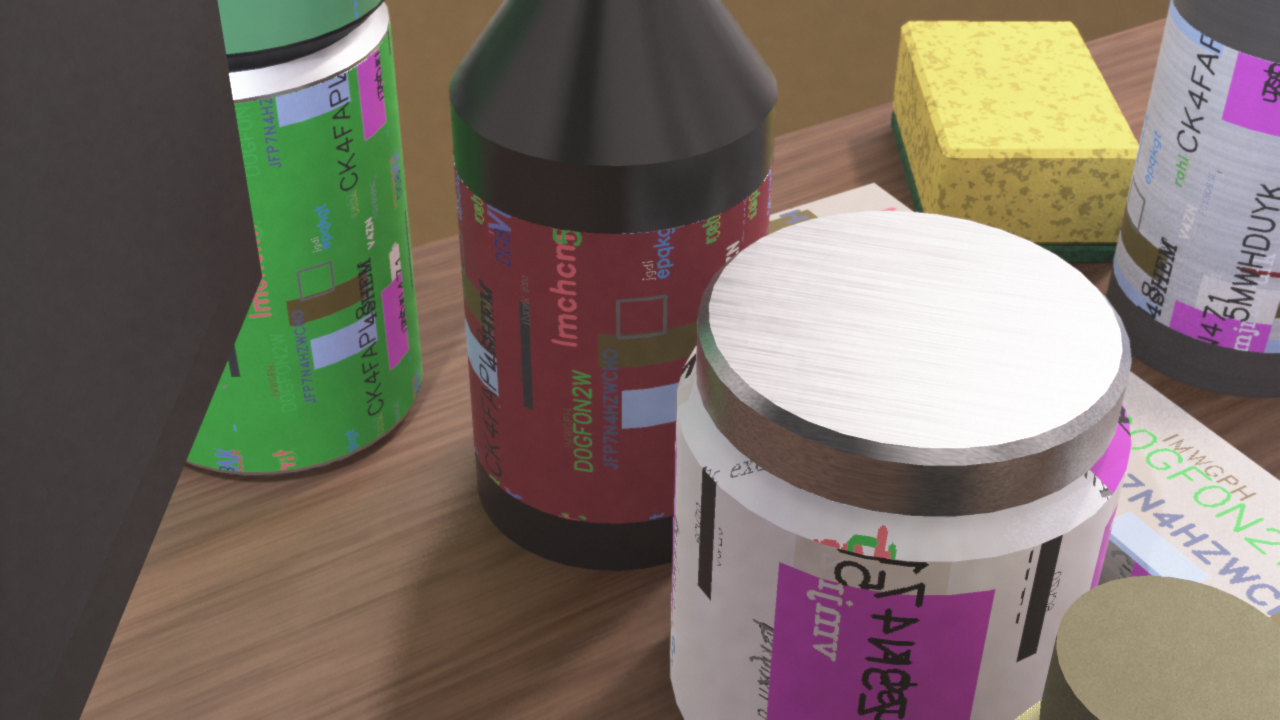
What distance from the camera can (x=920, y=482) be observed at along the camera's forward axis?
0.845 feet

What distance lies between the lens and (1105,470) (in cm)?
27.8

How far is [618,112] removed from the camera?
0.306m

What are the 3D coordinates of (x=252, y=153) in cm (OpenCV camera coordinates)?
(-8.3, -4.4, 33.9)

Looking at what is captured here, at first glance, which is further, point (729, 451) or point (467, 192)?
point (467, 192)

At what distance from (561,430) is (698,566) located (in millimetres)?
63

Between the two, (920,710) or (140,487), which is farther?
(920,710)

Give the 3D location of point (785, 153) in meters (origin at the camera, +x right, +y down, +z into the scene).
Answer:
(0.048, -0.069, 0.529)

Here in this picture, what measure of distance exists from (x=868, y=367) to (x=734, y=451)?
0.091ft

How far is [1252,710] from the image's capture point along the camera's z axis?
186 mm

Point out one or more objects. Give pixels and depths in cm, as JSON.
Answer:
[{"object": "jar", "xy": [890, 472], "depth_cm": 25.7}]

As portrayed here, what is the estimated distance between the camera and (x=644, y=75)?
1.004ft

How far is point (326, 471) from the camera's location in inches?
15.67

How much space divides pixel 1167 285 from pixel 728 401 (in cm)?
19.4

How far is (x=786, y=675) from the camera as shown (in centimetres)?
28.9

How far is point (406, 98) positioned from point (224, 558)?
225.7 centimetres

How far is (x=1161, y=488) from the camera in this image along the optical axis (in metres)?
0.338

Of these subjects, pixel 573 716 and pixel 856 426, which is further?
pixel 573 716
